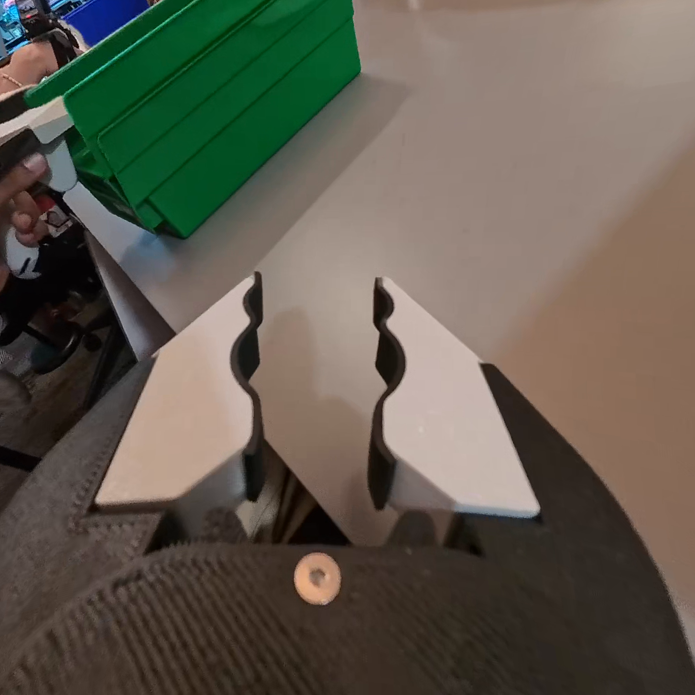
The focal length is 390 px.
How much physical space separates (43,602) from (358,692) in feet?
0.137

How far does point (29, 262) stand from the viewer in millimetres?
305

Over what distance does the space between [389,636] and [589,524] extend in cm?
3.7

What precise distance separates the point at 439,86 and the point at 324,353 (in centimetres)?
27.0

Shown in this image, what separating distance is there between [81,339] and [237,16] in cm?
164.1

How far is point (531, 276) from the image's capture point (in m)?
0.197

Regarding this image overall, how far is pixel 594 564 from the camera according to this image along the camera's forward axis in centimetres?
6.1

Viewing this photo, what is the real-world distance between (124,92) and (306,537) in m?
0.286

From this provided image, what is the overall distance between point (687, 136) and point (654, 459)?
0.601 feet

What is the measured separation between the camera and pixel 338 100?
370 millimetres

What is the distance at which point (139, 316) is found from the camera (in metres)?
0.293

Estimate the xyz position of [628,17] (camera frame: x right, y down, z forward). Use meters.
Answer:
(0.211, -0.251, 0.285)

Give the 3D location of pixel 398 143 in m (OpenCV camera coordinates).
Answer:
(0.039, -0.163, 0.295)

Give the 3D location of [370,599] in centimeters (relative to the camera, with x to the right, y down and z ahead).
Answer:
(0.2, 3.1, 5.2)

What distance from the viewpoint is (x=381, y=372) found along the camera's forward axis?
118mm

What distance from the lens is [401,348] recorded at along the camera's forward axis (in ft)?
0.324

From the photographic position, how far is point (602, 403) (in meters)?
0.159

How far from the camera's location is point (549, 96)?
10.47 inches
